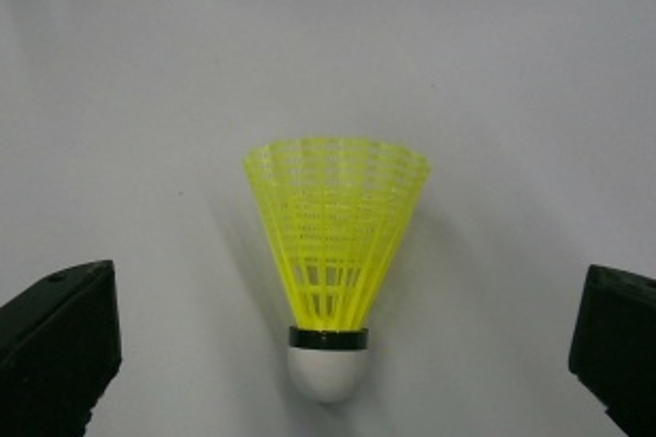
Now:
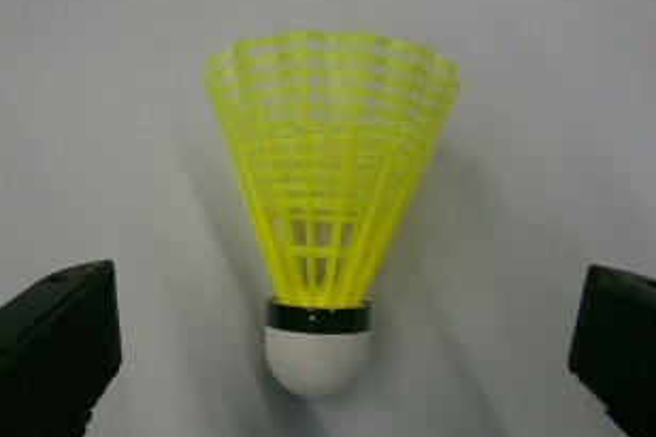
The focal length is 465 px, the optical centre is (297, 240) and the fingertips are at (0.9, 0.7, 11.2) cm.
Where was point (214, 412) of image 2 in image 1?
[244, 417]
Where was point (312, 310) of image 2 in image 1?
[324, 332]
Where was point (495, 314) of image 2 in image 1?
[467, 337]
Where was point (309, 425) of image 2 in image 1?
[321, 425]
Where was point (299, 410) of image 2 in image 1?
[313, 412]
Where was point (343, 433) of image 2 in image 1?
[350, 432]
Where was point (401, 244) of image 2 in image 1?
[390, 284]
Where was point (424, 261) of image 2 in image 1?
[409, 297]
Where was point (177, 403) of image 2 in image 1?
[215, 411]
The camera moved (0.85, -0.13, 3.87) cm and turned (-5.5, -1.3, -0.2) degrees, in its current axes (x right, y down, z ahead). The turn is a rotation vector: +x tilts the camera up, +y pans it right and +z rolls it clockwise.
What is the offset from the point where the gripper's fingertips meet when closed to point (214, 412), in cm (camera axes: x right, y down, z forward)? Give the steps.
Same point in image 1: (244, 417)
Lens distortion: small
With the camera's turn undone = (244, 417) rotated by (5.5, 1.3, 0.2) degrees = (256, 367)
Shift in y = 367 - 412 = -45 px
Pixels from centre = 367 - 240 = 127 px
Depth = (focal length * move down - pixels from centre * move ahead) / shift = (465 * (-0.13) - 127 * 3.87) / (-45) = (-60.45 - 491.49) / (-45) = -551.94 / (-45) = 12.3 cm
Right of the camera = (x - centre x) * depth / focal length = (214 - 297) * 12.3 / 465 = -2.2 cm
Down from the camera = (y - centre y) * depth / focal length = (412 - 240) * 12.3 / 465 = 4.5 cm
From the fingertips = (right, down, depth) - fingertips = (-2.2, 4.5, 12.3) - (0.9, 0.7, 11.2) = (-3.1, 3.8, 1.1) cm
Is that point where the fingertips would close? no
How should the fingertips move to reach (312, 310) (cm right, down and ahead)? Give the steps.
Same point in image 1: (324, 332)
Lens distortion: small
With the camera's turn undone = (324, 332) rotated by (5.5, 1.3, 0.2) degrees = (334, 287)
Shift in y = 287 - 310 = -23 px
Pixels from centre = 287 - 240 = 47 px
Depth = (focal length * move down - pixels from centre * move ahead) / shift = (465 * (-0.13) - 47 * 3.87) / (-23) = (-60.45 - 181.89) / (-23) = -242.34 / (-23) = 10.5 cm
Right of the camera = (x - centre x) * depth / focal length = (312 - 297) * 10.5 / 465 = 0.3 cm
Down from the camera = (y - centre y) * depth / focal length = (310 - 240) * 10.5 / 465 = 1.6 cm
From the fingertips = (right, down, depth) - fingertips = (0.3, 1.6, 10.5) - (0.9, 0.7, 11.2) = (-0.6, 0.9, -0.7) cm
Is that point where the fingertips would close? yes
